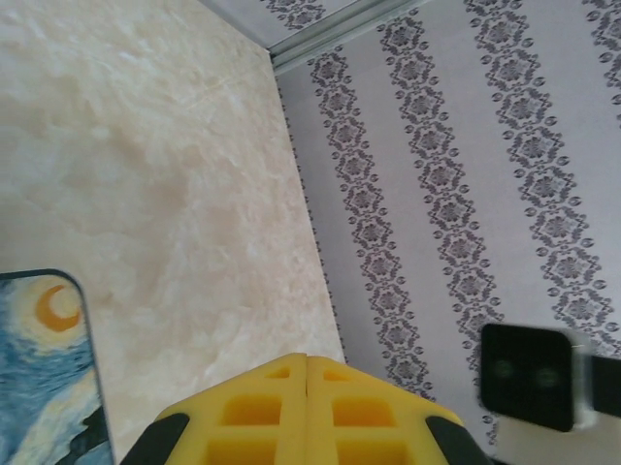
Give me the range from the camera to the tin at x=44, y=378. A rough figure will do.
Answer: ~152 millimetres
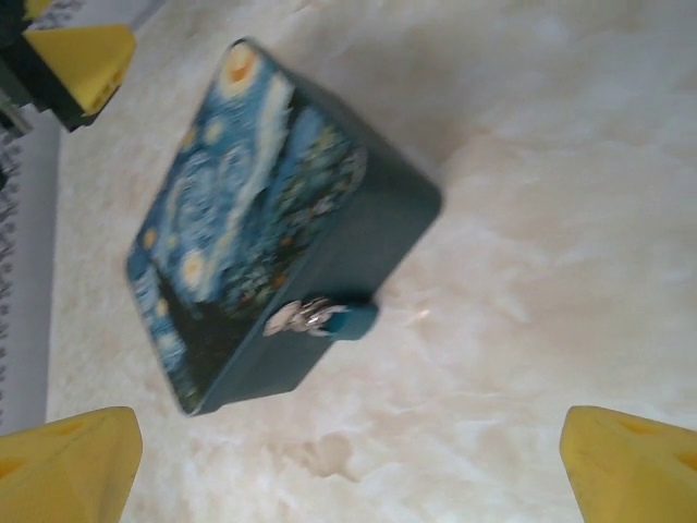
Give me the range from the camera to the padlock at x=350, y=318. A rough figure will do.
Answer: ~232 millimetres
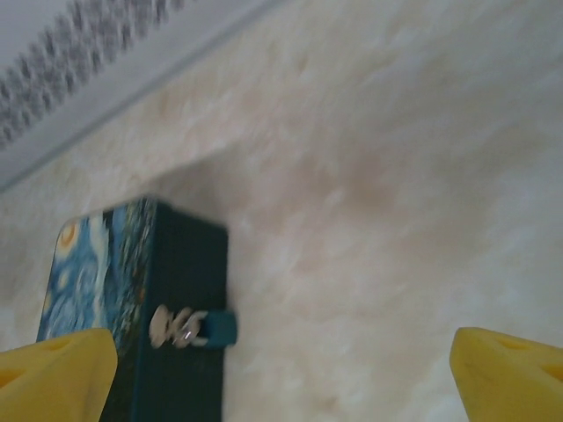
Give me the range from the camera to the point at x=411, y=148. A rough figure will do.
Answer: ~221 millimetres
